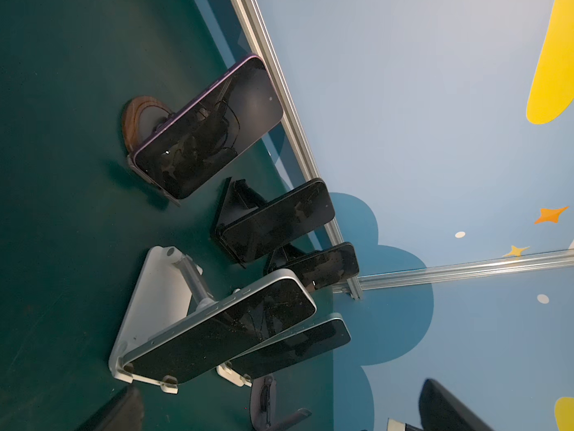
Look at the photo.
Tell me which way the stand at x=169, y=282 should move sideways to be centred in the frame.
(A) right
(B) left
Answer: A
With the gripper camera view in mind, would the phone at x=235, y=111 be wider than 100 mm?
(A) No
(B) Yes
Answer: A
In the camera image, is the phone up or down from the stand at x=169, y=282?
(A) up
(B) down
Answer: A
